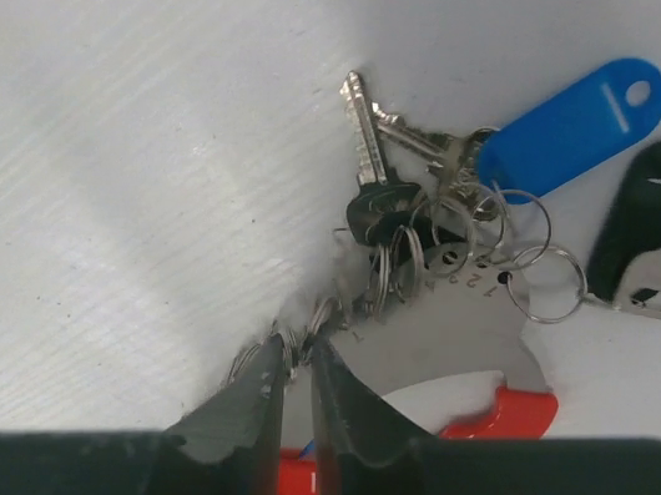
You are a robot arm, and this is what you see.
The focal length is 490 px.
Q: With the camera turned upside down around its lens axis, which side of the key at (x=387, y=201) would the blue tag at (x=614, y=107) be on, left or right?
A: Left.
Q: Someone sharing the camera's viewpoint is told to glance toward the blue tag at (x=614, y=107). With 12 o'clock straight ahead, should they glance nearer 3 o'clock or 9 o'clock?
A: 3 o'clock.
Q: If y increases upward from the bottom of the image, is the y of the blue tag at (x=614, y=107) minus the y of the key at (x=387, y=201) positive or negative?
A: Positive.
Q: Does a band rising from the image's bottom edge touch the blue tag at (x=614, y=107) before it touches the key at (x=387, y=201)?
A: No.
